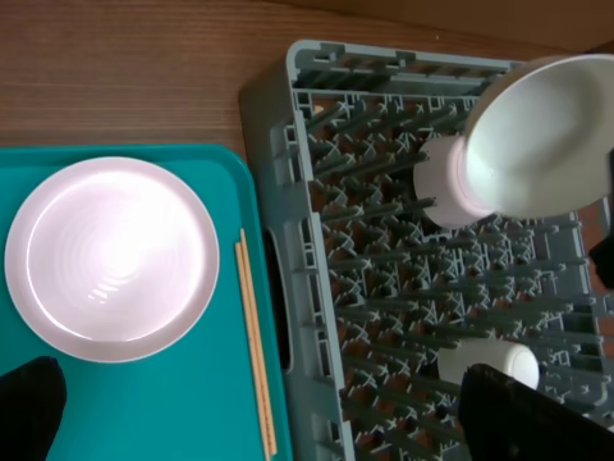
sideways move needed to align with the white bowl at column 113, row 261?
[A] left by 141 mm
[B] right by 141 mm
[A]
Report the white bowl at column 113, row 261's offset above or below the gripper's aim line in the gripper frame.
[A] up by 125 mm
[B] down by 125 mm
[B]
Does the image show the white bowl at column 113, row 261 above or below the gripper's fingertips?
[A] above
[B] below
[A]
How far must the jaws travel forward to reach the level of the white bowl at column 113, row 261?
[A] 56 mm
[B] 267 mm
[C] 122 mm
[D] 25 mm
[B]
